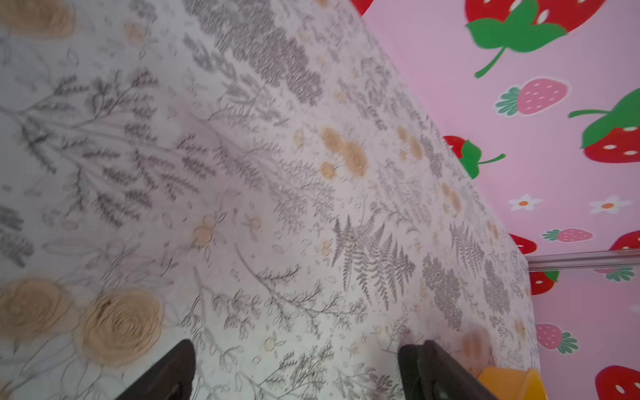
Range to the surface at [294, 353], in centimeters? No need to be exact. 19 centimeters
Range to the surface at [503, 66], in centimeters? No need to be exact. 44 centimeters
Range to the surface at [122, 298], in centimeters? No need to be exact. 13 centimeters
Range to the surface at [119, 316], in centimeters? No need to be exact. 13 centimeters
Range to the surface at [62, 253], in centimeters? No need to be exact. 12 centimeters
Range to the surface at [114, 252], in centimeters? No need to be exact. 13 centimeters
